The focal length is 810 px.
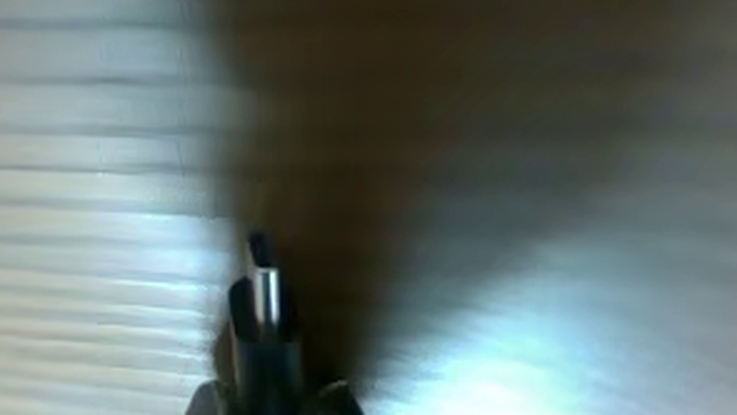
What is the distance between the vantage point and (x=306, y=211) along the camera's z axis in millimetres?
75

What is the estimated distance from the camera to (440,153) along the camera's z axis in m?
0.07

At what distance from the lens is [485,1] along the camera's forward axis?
0.06 metres

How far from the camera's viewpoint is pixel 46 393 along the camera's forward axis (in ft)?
0.32

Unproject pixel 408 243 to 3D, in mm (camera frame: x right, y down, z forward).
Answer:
(3, 3, 77)

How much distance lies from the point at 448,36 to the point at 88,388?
0.202ft

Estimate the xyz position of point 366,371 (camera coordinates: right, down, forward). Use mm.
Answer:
(-1, 17, 88)

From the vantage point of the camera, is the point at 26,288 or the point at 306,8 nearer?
the point at 306,8

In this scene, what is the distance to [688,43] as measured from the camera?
63 mm

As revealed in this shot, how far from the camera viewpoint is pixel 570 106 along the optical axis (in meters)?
0.07

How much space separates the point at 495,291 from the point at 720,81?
0.03 metres

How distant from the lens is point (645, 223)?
0.239 ft

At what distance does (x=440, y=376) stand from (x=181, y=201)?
0.03 meters

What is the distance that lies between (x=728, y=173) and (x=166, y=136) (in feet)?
0.15

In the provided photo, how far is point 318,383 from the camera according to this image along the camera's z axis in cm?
9.0

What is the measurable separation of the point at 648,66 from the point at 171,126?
3.9cm

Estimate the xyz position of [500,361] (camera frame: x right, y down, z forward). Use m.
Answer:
(0.013, 0.015, 0.085)

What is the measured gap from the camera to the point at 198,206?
76mm

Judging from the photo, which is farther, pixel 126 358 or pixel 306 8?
pixel 126 358
